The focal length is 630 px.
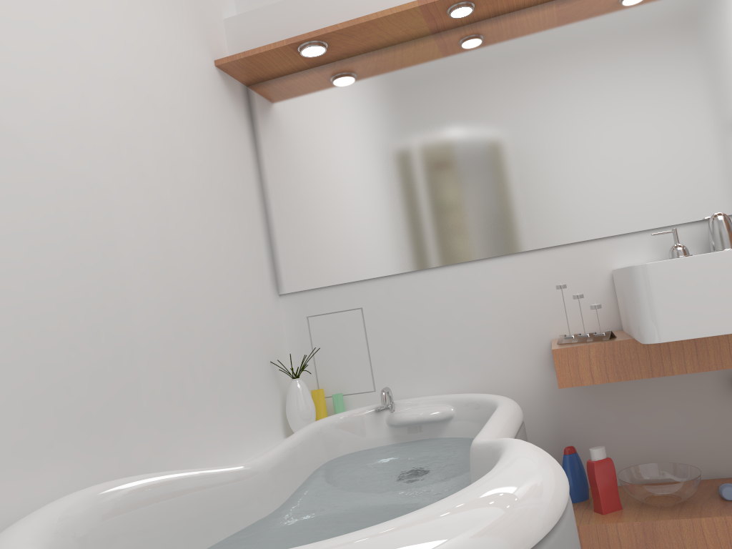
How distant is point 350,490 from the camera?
1778 millimetres

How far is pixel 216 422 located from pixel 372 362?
720 mm

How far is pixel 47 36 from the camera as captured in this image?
156 cm

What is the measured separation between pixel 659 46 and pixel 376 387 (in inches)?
63.3

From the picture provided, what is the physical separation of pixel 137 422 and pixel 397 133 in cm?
144

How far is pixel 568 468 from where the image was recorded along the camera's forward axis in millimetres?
2140

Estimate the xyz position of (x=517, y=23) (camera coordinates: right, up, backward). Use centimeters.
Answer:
(56, 93, -235)

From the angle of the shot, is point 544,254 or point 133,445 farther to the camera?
point 544,254

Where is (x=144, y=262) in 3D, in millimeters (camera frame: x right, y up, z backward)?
(-619, 33, -1775)

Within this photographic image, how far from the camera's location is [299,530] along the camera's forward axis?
1.48 metres

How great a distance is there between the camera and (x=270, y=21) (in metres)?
2.49

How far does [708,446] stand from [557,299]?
2.29 feet

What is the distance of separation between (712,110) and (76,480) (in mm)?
2219

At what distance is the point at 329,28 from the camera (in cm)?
228

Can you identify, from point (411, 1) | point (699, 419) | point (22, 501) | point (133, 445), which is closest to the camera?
point (22, 501)

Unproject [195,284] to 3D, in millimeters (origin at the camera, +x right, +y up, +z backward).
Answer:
(-540, -31, -2008)

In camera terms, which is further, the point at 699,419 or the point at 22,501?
the point at 699,419

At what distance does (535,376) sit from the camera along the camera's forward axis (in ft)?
7.62

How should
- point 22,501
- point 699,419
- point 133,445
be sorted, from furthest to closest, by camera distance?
point 699,419 → point 133,445 → point 22,501

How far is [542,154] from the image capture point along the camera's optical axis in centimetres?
232

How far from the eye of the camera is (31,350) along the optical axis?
1.34 meters

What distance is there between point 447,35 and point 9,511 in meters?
2.08

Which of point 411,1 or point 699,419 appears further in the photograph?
point 411,1
